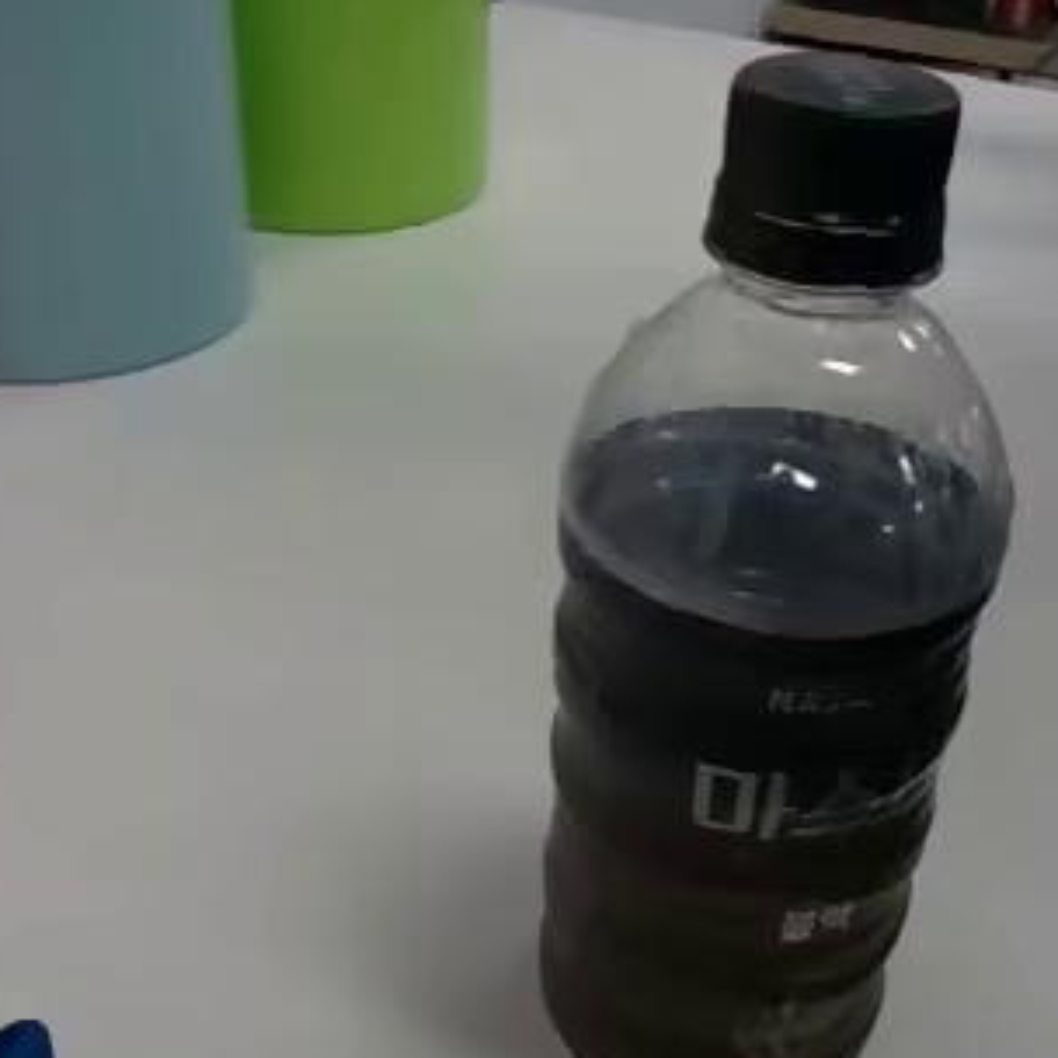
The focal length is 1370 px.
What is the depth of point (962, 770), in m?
0.342
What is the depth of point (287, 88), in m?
0.579
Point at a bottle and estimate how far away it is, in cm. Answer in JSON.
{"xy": [781, 537], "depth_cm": 18.4}
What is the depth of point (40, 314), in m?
0.484
